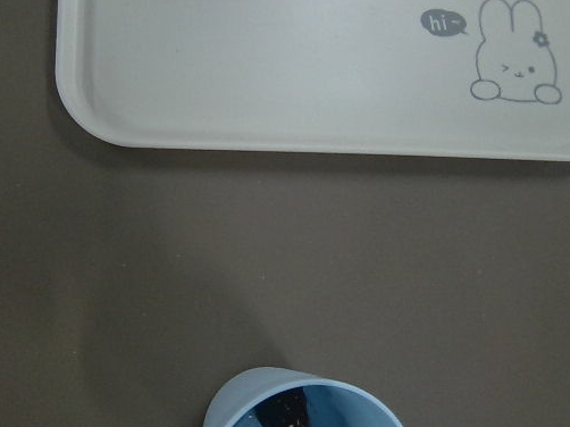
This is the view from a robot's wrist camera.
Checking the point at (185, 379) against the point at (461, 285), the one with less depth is the point at (185, 379).
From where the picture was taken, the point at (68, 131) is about twenty-five centimetres away.
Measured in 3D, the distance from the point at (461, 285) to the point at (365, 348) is seven centimetres.
